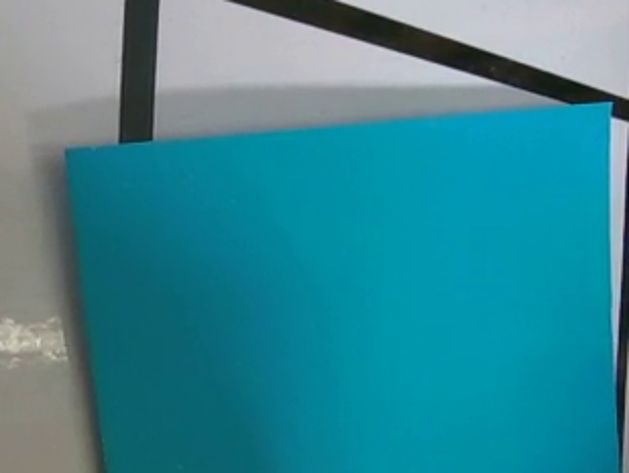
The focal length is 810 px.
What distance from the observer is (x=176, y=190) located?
8.5 cm

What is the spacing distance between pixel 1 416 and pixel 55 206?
0.021m

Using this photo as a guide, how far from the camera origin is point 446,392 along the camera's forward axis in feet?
0.370

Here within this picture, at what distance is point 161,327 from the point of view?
0.084m

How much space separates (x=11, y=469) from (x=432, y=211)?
0.064 meters

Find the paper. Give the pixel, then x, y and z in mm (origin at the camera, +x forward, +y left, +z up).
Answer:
(353,353), at (101, -5, -15)

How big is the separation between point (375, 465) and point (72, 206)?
52 mm

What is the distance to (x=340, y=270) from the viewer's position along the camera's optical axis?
0.328ft

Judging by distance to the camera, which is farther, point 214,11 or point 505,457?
point 505,457

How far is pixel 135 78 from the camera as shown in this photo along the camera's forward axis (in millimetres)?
83

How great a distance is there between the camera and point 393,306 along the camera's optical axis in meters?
0.106

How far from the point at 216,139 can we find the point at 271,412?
0.032m

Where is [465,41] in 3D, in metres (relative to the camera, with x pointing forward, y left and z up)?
(0.118, -0.021, 0.028)

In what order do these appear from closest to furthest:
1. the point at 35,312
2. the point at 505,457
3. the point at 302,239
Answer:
1. the point at 35,312
2. the point at 302,239
3. the point at 505,457

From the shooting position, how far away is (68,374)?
78 millimetres

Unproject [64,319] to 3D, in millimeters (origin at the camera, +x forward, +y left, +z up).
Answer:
(78, 25, -8)

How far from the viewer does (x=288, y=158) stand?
0.095m

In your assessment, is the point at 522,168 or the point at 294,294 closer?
the point at 294,294
